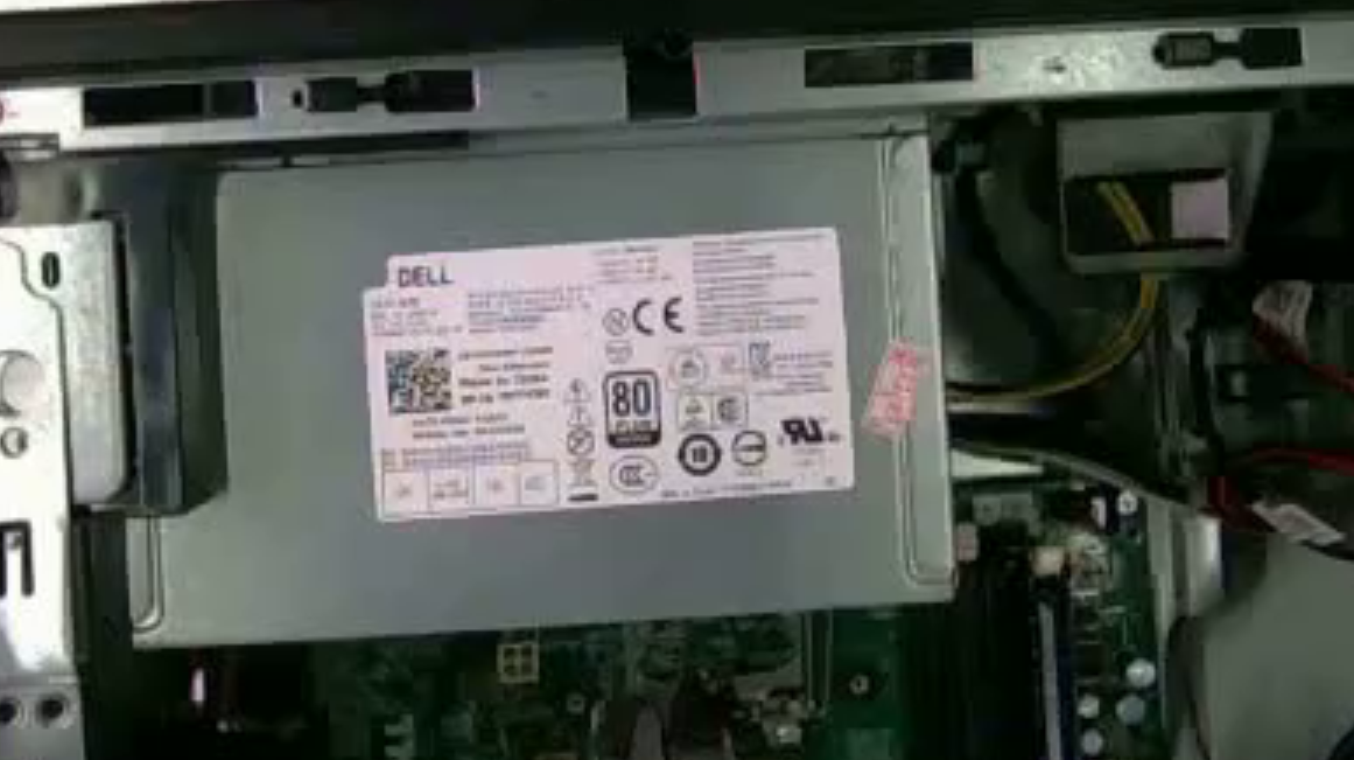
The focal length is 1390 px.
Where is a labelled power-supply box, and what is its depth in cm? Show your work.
Position in the image: (544, 390)
Opposite edges: (224, 406), (936, 361)
Span in pixels = √((936 − 224)² + (406 − 361)²) = 713 px
Actual span ≈ 11.5 cm
Distance = focal length × actual span ÷ span in pixels = 1390 × 11.5 ÷ 713 = 22.4 cm
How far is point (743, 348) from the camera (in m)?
0.224
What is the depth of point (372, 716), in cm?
36.0
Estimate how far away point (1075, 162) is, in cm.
22.9
